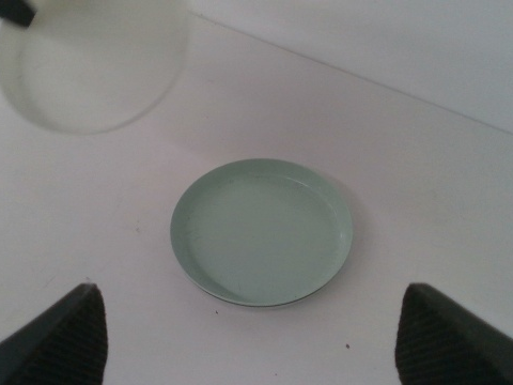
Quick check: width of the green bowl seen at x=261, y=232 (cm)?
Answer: about 18.8 cm
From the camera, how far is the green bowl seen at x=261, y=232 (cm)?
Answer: about 51.5 cm
